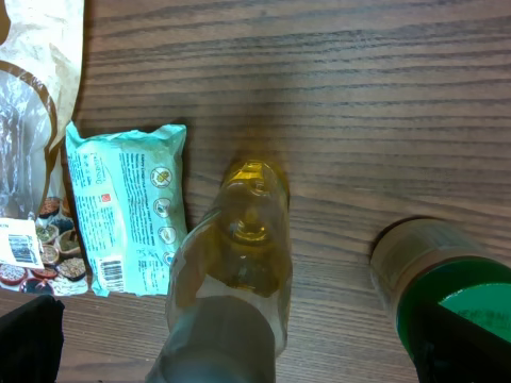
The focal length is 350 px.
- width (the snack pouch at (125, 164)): 2.7 inches
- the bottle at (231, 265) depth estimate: 4.1 inches
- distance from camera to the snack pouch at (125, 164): 8.2 inches
